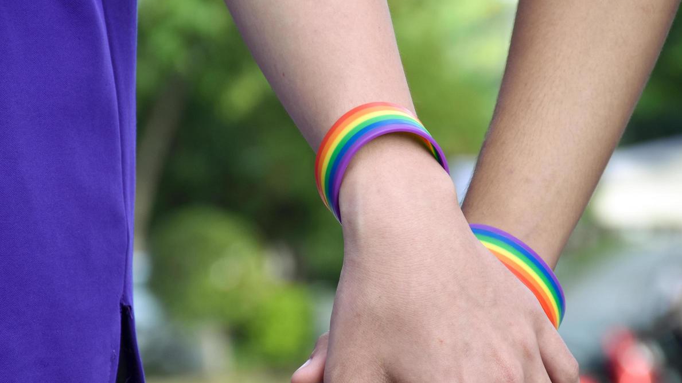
1. How far would I have to move to get from the point at (102,311) to the rainbow wristband seen at (359,136) in a straight line?
16.1 cm
2. the camera and the point at (534,102) less than 50 cm apart? (Y/N)
N
3. i need the depth for the rainbow wristband seen at (359,136)
73.4 cm
